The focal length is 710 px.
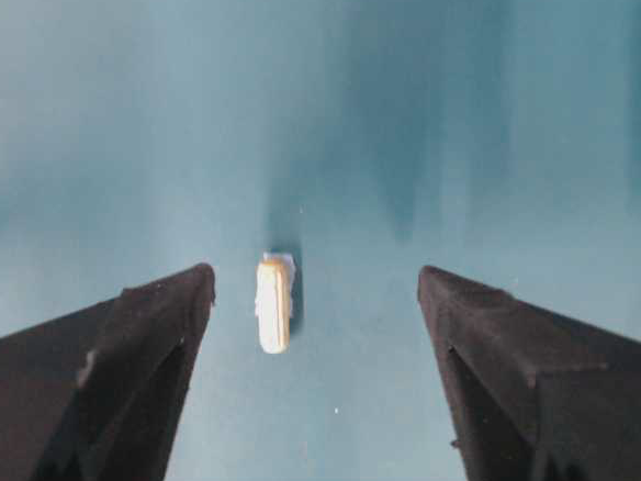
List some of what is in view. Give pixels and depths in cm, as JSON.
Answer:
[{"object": "rod", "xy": [272, 303], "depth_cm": 19.2}]

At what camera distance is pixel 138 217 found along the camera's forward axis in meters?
0.19

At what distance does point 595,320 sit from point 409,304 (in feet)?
0.17

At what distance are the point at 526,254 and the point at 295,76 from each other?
76 mm

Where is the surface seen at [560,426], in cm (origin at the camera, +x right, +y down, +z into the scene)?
(2.7, 2.1, 8.0)

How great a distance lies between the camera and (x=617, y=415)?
79 mm

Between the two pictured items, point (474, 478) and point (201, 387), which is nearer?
point (474, 478)

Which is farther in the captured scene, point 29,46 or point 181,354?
point 29,46

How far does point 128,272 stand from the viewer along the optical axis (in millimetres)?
199

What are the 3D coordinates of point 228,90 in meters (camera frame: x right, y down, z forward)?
(-0.023, -0.038, 0.182)

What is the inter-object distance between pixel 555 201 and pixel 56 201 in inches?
5.23

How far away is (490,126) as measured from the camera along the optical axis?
0.18 metres

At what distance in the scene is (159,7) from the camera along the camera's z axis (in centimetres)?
17.8

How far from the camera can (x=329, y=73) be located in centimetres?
17.9

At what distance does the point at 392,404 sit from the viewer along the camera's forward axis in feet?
0.67

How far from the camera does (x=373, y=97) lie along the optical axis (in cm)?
18.0

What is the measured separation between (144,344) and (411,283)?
0.320ft

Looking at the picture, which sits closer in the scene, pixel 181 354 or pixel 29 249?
pixel 181 354
